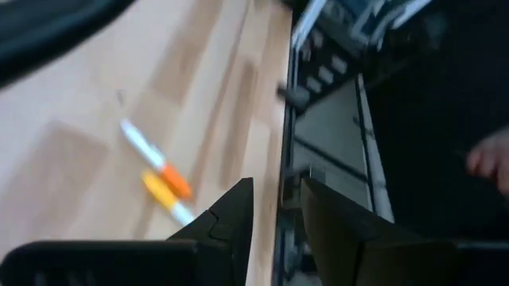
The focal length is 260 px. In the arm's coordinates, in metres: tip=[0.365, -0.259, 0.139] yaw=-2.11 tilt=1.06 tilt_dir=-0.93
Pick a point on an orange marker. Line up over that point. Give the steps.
Orange marker: pixel (155, 159)
Spot straight below the gripper: (166, 250)
Offset right in the picture ~ -0.028 m
Offset up in the picture ~ 0.073 m
Picture right, in the arm's axes = (cos(yaw), sin(yaw)) = (cos(-2.11), sin(-2.11)) = (-0.513, -0.858)
Picture up, in the arm's axes = (-sin(yaw), cos(yaw)) = (0.858, -0.513)
Move = offset right * picture right + offset up * picture up = -0.028 * (-0.513, -0.858) + 0.073 * (0.858, -0.513) = (0.077, -0.013) m
Target = tip + move = (0.365, -0.259) + (0.077, -0.013) = (0.442, -0.272) m
Length of the move = sqrt(0.077**2 + (-0.013)**2) = 0.078 m
Lined up to begin with (within 0.02 m)? 0.078 >= 0.02, so no
